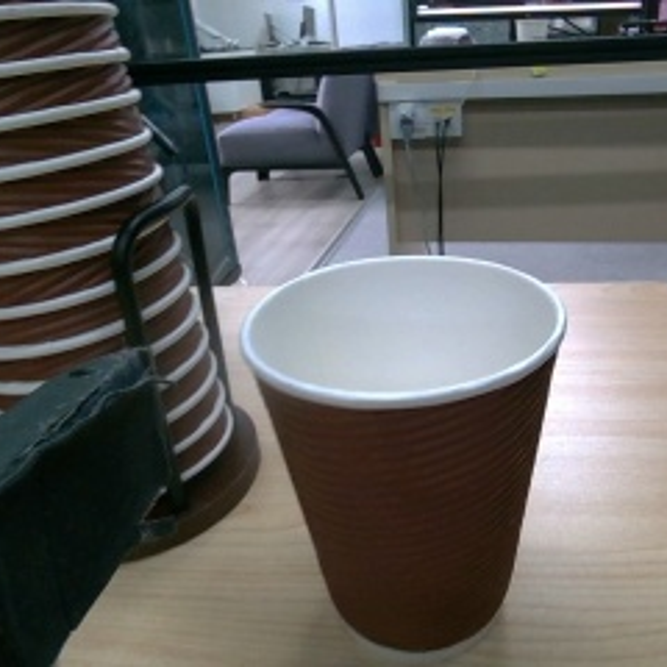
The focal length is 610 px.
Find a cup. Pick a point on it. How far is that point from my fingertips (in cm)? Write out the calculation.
Where the fingertips would meet: at (457, 368), depth ~ 11.2 cm
Cup: at (407, 459), depth ~ 14.0 cm
Ahead = object depth - fingertip depth = 14.0 - 11.2 = 2.8 cm
Right of the fingertips ~ -0.9 cm
Down from the fingertips ~ 2.3 cm
Straight-line distance = sqrt(ahead**2 + right**2 + down**2) = sqrt(2.8**2 + (-0.9)**2 + 2.3**2) = 3.7 cm
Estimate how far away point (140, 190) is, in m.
0.207
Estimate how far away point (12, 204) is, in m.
0.180
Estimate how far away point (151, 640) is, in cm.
20.4
